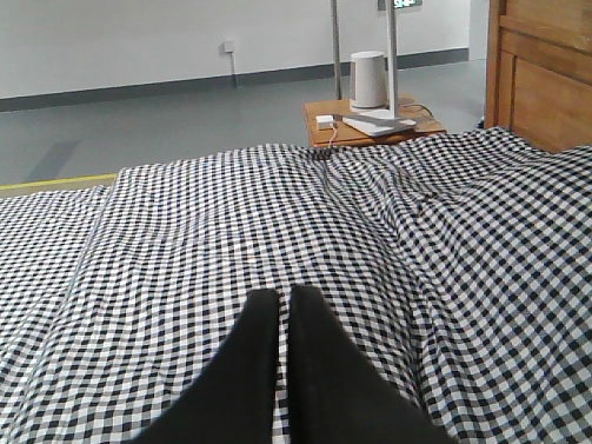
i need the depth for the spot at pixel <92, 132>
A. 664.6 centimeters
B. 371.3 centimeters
B. 371.3 centimeters
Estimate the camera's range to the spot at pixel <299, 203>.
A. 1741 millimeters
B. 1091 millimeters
B. 1091 millimeters
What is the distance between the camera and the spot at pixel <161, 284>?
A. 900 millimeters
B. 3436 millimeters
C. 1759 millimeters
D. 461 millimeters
A. 900 millimeters
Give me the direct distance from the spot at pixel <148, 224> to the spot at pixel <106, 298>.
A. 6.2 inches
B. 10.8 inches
B. 10.8 inches
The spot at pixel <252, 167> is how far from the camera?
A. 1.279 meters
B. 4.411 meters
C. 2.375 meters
A. 1.279 meters
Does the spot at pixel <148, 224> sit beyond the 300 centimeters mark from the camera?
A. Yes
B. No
B. No
